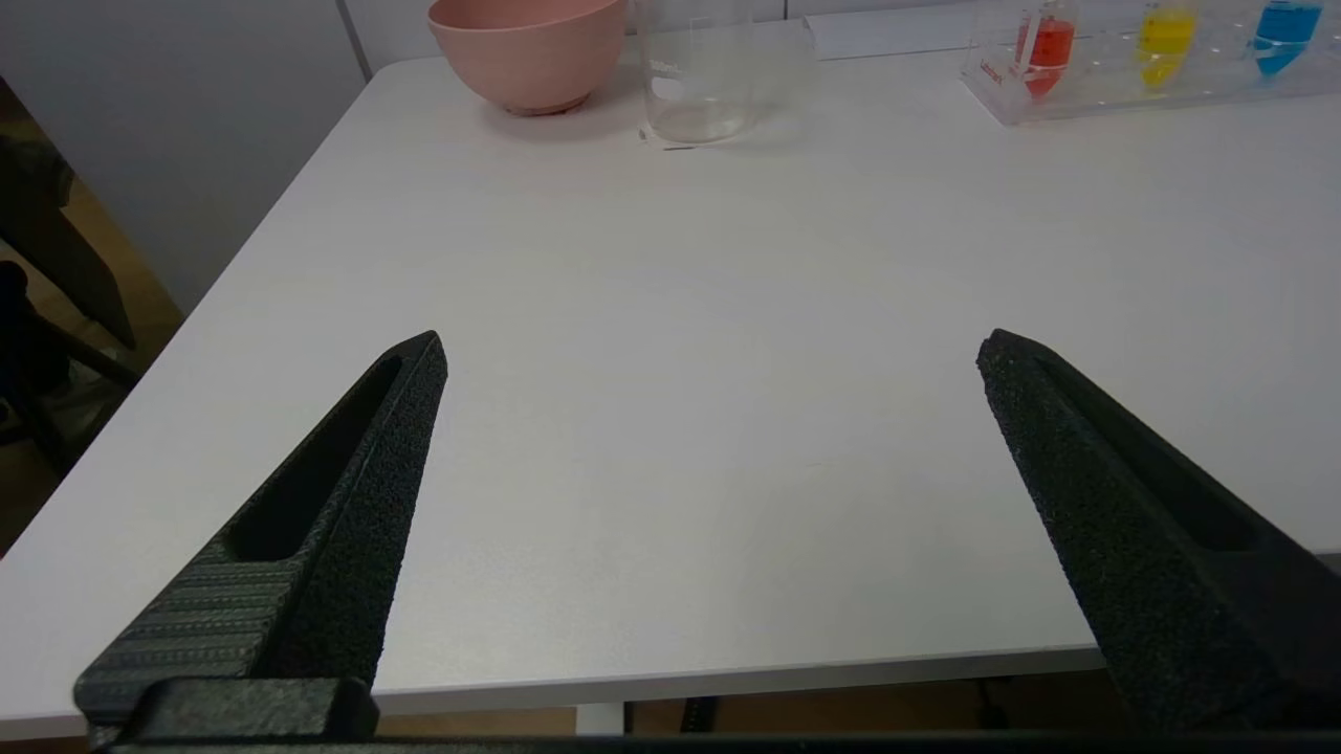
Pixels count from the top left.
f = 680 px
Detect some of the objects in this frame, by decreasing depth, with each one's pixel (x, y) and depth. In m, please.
pink bowl: [522, 57], 0.455 m
clear plastic tray: [1027, 60], 0.426 m
clear glass cup: [697, 61], 0.423 m
red liquid vial: [1049, 58], 0.421 m

